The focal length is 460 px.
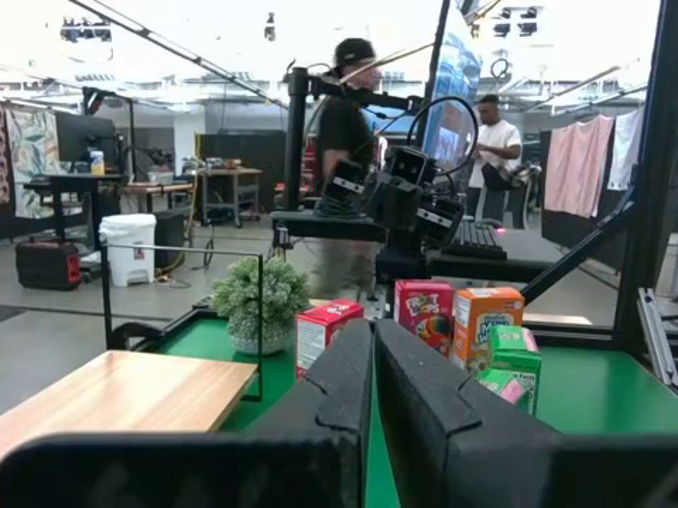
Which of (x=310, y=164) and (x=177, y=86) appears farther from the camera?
(x=177, y=86)

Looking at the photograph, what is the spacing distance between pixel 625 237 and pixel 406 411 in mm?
780

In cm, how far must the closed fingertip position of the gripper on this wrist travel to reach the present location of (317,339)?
37.7

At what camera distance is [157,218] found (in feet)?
13.692

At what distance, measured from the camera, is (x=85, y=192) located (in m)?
4.064

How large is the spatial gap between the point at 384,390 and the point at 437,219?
521mm

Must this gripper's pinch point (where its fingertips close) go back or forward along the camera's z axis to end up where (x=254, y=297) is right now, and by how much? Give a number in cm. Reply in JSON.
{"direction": "forward", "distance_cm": 51.6}

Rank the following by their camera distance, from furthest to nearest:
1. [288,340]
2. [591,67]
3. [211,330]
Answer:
[591,67] > [211,330] > [288,340]

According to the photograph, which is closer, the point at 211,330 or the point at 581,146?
the point at 211,330

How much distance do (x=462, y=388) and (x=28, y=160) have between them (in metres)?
6.419

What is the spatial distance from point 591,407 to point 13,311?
3787mm

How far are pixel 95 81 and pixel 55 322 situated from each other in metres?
3.308

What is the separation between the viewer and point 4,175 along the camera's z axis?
5.230 metres

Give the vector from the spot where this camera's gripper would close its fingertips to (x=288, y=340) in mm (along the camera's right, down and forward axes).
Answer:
(-83, 108, 563)

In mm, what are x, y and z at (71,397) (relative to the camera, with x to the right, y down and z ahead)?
(-267, 143, 447)

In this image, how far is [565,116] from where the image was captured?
4.661m

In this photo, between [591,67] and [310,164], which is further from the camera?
[591,67]

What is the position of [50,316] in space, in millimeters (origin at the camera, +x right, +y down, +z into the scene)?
(-2046, 445, 3176)

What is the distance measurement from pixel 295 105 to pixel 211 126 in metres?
4.385

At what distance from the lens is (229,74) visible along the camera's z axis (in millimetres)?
5012

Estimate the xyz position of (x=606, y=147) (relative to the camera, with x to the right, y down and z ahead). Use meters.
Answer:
(2.523, -1.006, 4.334)

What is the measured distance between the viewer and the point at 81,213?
4.262m

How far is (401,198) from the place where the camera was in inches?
22.61

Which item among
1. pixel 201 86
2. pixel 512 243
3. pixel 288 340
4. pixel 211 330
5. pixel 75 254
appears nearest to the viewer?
pixel 288 340

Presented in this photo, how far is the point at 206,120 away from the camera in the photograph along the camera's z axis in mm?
5276

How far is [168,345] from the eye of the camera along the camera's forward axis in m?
0.699

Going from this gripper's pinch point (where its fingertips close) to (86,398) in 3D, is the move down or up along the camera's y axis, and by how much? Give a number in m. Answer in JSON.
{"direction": "down", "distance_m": 0.124}
